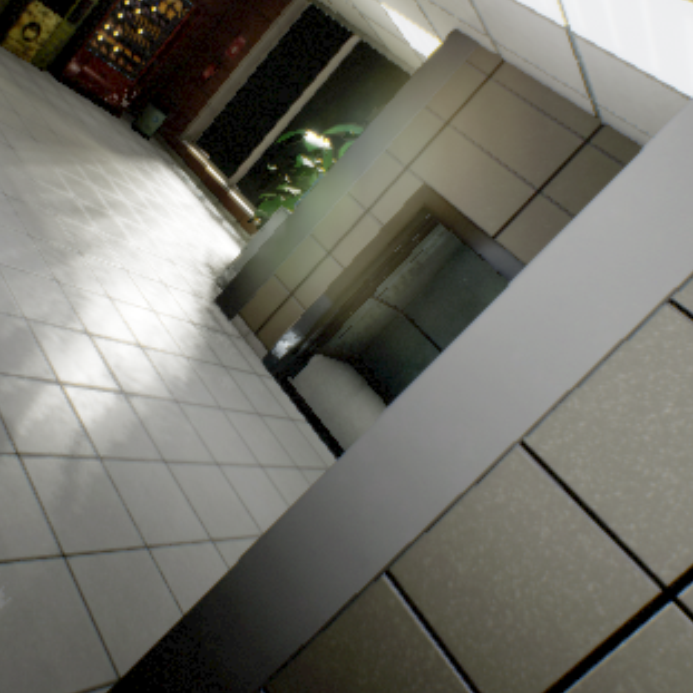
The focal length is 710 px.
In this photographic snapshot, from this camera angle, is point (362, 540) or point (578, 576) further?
point (362, 540)

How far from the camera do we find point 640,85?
4332mm

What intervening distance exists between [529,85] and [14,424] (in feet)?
15.3

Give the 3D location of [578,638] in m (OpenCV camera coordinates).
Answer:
(0.51, 0.65, 1.85)

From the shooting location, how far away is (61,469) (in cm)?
315

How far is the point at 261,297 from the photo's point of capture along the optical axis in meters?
6.53

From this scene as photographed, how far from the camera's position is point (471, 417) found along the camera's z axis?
6.51 ft

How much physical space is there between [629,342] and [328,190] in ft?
15.7

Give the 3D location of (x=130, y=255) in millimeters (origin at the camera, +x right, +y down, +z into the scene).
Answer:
(-1874, -792, 5924)

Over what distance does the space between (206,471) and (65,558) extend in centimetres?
140

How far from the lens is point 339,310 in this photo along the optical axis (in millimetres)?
6308

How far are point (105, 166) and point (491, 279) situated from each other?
453 cm

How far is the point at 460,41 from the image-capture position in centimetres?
604

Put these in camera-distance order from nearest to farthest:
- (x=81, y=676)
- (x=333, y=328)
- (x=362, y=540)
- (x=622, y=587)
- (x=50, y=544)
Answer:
1. (x=622, y=587)
2. (x=362, y=540)
3. (x=81, y=676)
4. (x=50, y=544)
5. (x=333, y=328)

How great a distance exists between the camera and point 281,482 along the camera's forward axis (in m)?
4.84

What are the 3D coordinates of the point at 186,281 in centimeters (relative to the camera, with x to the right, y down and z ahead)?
(-151, -62, 653)

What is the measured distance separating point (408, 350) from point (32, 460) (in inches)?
235

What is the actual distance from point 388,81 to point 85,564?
832cm

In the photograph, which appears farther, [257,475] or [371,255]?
[371,255]

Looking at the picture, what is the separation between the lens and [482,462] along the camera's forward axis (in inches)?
77.0

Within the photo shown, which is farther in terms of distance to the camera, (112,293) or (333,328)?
(333,328)

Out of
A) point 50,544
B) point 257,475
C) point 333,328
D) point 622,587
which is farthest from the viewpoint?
point 333,328

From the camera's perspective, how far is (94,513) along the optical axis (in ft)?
10.2
